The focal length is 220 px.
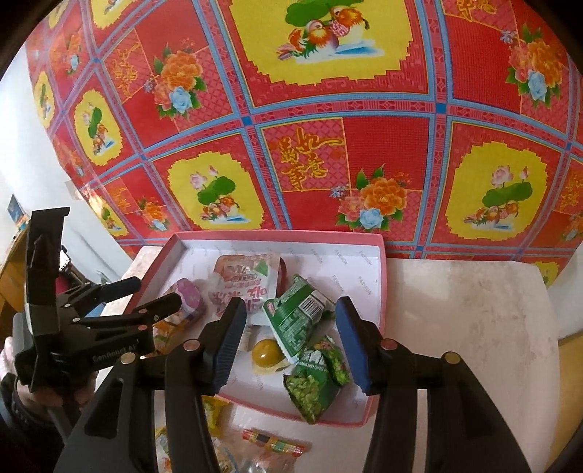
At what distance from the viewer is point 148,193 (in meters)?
0.252

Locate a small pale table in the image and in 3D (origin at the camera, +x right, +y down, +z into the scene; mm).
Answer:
(455, 309), at (153, 62, 161)

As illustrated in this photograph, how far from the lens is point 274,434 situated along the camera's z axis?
12.9 cm

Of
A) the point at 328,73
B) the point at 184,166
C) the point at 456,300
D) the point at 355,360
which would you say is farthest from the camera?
the point at 184,166

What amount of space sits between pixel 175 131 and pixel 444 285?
304 millimetres

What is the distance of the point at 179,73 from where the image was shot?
0.129 metres

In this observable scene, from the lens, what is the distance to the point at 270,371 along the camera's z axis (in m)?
0.165

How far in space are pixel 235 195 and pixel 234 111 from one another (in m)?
0.091

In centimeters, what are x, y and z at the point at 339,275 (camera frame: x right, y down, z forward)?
(4.8, 3.2, 22.2)

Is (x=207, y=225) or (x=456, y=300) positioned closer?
(x=456, y=300)

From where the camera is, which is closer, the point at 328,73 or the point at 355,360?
the point at 355,360

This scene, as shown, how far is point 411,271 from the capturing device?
206 mm

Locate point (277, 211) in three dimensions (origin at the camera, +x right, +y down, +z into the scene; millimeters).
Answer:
(-15, -32, 227)

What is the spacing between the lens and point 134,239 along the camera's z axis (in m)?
0.360

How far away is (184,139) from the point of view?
0.596ft

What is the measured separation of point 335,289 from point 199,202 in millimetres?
180

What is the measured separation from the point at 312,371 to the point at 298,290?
6.7 cm

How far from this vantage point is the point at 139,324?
0.130 m
